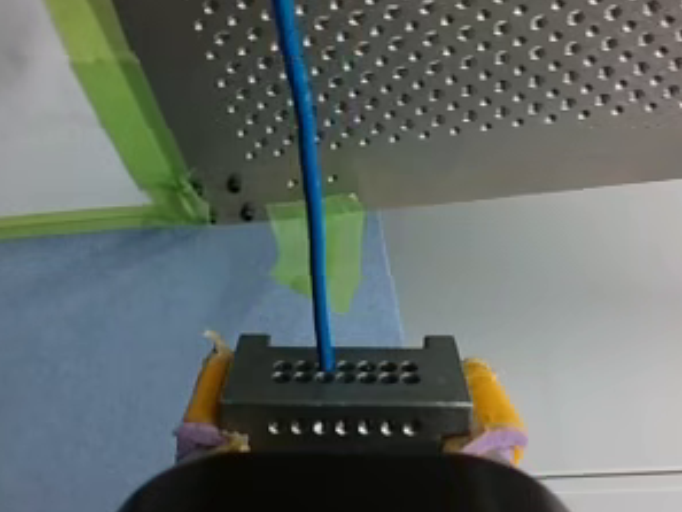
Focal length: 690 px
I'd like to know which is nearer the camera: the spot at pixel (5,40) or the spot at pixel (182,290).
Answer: the spot at pixel (5,40)
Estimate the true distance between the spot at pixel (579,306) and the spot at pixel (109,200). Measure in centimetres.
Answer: 62.1 centimetres
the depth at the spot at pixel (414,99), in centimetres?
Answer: 44.1 centimetres
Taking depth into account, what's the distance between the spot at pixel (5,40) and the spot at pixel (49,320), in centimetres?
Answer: 31.8 centimetres
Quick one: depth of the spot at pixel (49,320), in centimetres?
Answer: 66.5 centimetres
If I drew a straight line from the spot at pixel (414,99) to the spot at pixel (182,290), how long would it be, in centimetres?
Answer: 31.6 centimetres
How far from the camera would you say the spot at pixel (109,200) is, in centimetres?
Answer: 53.4 centimetres
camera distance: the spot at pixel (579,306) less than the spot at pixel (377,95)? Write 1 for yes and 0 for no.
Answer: 0
